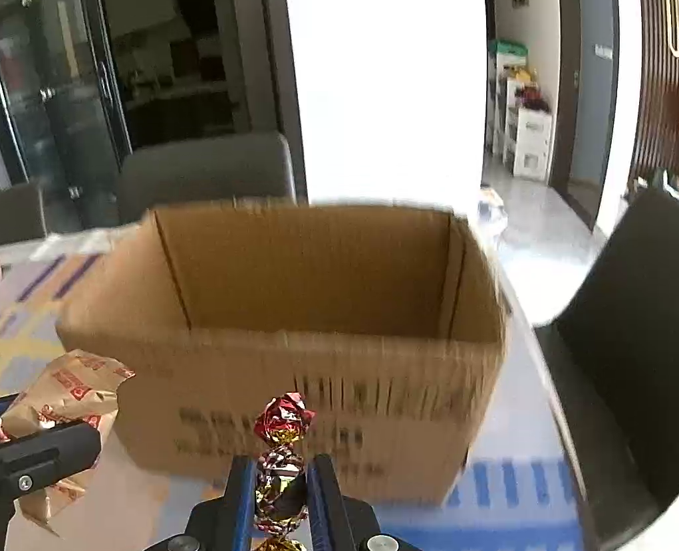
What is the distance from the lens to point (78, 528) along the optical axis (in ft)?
0.699

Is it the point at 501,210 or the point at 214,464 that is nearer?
the point at 214,464

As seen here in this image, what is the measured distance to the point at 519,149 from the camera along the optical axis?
10.315 ft

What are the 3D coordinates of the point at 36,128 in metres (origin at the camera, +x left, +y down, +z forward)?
(1.334, -0.770, 1.433)

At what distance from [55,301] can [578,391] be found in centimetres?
86.6

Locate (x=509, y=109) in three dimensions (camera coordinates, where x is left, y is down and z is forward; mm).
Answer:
(-1515, -1519, 3216)

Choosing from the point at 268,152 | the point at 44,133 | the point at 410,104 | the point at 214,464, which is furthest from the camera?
the point at 44,133

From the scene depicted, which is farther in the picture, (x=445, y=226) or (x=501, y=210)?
(x=501, y=210)

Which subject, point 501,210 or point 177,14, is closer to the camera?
point 501,210

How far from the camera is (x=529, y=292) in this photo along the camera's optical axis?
5.890 ft

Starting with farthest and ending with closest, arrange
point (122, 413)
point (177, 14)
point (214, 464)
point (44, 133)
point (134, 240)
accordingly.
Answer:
point (177, 14), point (44, 133), point (134, 240), point (214, 464), point (122, 413)

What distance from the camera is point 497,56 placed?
3.313 meters

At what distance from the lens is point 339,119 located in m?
1.280

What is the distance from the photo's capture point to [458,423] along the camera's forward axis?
0.183m

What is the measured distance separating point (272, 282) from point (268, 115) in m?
1.283

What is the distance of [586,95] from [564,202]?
0.929 meters

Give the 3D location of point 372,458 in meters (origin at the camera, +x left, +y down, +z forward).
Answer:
(-0.020, 0.098, 0.207)

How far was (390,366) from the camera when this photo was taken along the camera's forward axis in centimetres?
16.6

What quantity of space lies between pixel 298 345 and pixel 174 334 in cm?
5.8

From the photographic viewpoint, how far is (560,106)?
9.160 ft

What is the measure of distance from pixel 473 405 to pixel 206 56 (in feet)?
12.376

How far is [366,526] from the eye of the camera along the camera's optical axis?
0.078 meters

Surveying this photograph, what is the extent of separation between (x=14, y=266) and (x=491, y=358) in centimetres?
81.1
